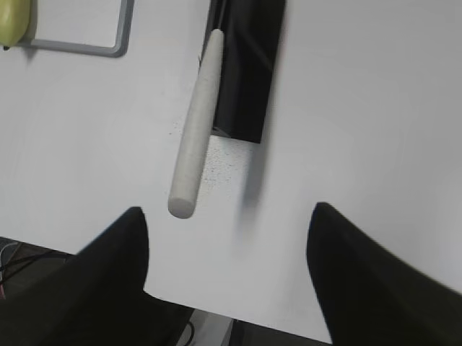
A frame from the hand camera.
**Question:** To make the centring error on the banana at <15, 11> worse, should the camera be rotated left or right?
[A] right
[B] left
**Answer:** A

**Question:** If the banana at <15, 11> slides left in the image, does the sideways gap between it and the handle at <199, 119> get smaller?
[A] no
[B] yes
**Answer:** A

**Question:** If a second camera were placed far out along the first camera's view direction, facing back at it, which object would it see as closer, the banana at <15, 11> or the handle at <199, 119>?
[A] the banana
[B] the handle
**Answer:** A

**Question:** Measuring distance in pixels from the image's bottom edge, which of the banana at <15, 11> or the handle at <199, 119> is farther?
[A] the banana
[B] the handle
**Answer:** A

